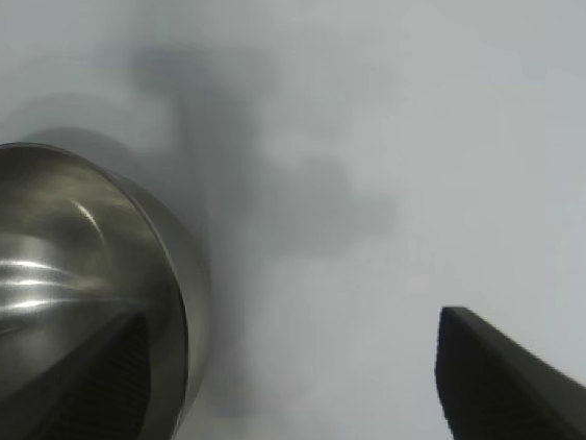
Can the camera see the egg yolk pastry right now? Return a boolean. False
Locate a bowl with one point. x=51, y=236
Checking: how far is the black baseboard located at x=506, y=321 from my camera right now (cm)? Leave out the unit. Not visible.
